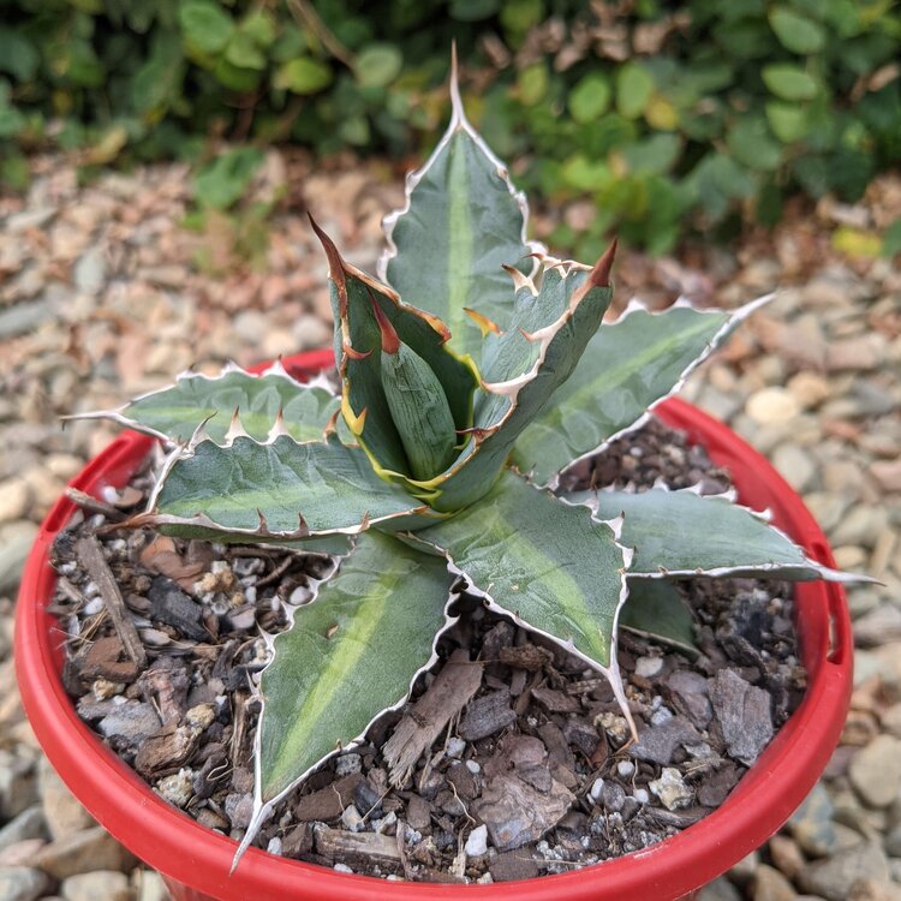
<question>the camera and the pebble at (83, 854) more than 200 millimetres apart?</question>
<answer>Yes</answer>
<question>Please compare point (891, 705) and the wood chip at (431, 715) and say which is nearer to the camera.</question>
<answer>The wood chip at (431, 715)</answer>
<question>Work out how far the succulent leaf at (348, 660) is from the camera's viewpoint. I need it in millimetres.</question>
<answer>309 millimetres</answer>
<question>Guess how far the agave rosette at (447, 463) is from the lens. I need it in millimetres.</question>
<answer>319 millimetres</answer>
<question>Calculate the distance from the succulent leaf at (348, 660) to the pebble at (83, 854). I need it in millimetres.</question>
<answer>126 millimetres</answer>
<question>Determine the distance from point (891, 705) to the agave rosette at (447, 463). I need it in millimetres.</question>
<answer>190 millimetres</answer>
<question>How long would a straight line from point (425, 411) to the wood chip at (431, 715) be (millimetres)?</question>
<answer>72 millimetres</answer>
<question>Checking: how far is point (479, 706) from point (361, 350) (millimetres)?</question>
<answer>88 millimetres</answer>
